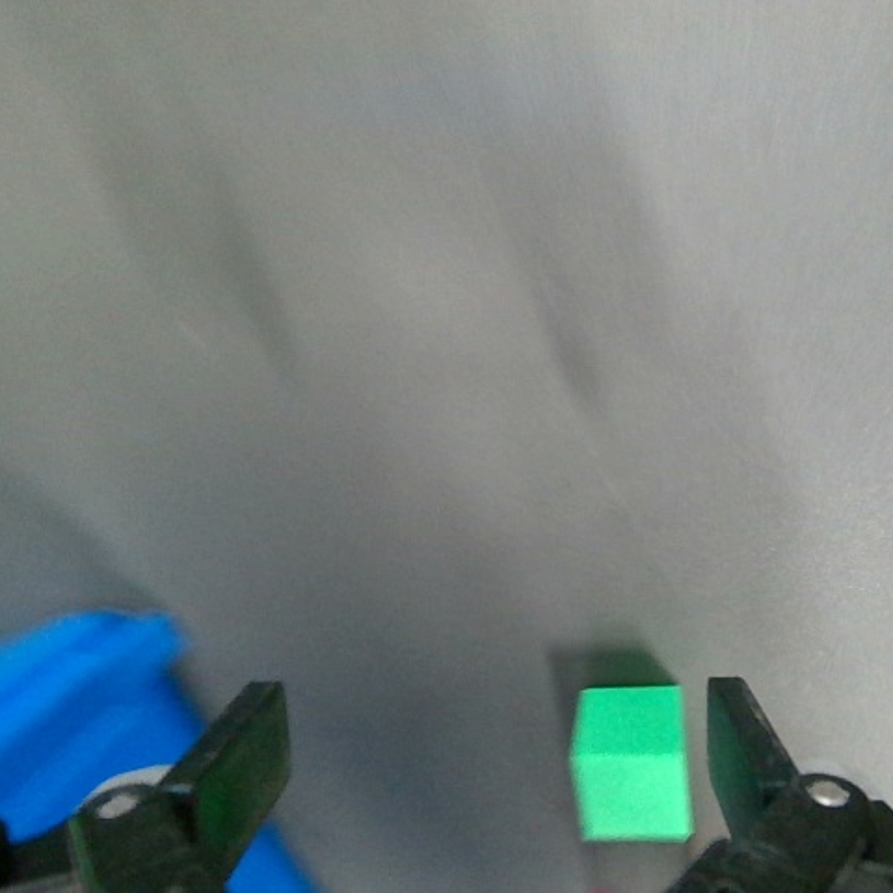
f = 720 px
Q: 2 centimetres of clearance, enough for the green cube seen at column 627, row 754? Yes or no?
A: no
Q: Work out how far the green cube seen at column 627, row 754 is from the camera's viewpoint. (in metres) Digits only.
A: 0.224
